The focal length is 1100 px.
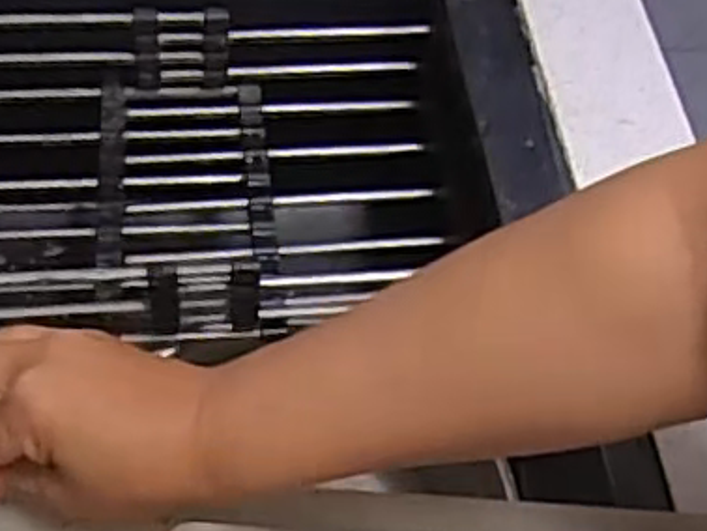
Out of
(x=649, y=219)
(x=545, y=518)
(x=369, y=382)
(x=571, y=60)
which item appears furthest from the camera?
(x=571, y=60)

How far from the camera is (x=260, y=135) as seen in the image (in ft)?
2.25

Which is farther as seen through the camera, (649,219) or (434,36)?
(434,36)

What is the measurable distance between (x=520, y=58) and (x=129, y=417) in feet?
1.10

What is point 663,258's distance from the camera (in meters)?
0.34

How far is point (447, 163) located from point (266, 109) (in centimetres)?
12.0

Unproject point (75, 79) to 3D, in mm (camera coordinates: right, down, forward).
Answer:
(-174, -116, 677)

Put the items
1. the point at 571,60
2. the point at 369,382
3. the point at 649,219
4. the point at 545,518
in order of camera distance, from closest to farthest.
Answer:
the point at 649,219
the point at 369,382
the point at 545,518
the point at 571,60

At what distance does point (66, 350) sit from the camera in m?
0.42

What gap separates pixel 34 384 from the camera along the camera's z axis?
0.41 metres

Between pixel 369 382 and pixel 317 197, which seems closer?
pixel 369 382

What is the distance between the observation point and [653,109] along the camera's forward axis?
24.26 inches

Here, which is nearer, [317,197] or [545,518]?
[545,518]

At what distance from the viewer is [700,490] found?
1.632 ft

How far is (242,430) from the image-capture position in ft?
1.33

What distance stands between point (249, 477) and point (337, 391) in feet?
0.16

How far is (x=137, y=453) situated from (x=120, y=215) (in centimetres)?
25.6

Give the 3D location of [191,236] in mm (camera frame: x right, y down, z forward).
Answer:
(-95, -17, 639)

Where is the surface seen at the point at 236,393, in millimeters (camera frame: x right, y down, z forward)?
(-44, 48, 414)

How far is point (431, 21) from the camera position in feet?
2.23

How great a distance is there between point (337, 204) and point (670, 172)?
1.084 feet

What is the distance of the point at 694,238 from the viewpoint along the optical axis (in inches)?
13.20

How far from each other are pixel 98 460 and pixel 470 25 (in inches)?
14.25
